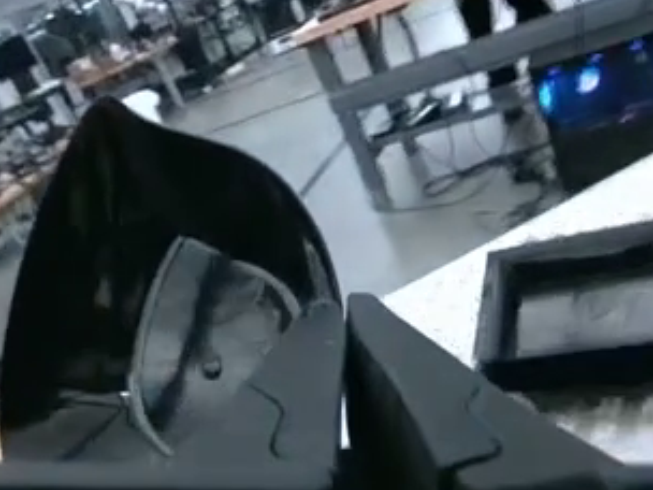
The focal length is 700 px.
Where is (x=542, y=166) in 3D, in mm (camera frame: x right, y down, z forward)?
(813, -302, 2699)

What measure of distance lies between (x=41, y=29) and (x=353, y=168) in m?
3.102

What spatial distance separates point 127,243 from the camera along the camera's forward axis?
0.514 feet

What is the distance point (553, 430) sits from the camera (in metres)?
0.066

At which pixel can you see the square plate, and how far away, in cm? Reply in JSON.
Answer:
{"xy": [596, 312], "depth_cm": 22.0}

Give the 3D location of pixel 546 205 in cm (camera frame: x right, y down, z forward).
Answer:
(75.7, -14.2, 247.4)

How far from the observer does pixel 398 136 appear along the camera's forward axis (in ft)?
9.697

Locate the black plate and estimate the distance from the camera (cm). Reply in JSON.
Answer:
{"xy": [153, 299], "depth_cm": 15.6}

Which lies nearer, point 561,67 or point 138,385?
point 138,385

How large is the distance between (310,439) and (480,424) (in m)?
0.016

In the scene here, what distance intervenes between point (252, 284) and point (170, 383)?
0.029 meters

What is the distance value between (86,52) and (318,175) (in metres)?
2.706

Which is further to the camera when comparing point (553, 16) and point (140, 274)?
point (553, 16)

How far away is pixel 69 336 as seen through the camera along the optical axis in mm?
159

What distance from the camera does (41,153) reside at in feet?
9.919

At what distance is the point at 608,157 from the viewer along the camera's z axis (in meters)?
2.349

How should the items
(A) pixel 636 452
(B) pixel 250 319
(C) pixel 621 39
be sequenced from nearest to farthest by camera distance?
1. (B) pixel 250 319
2. (A) pixel 636 452
3. (C) pixel 621 39

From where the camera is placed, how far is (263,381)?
0.246 feet

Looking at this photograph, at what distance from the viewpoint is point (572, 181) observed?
2.423 metres
